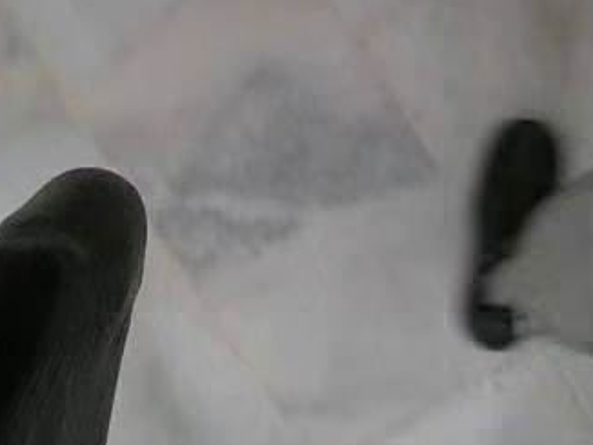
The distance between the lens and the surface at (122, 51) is 65 cm.
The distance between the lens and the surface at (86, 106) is 66 cm.
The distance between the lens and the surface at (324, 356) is 66 cm.
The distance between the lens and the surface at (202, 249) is 66 cm.
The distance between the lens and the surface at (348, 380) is 66 cm.
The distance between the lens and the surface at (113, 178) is 10 cm.
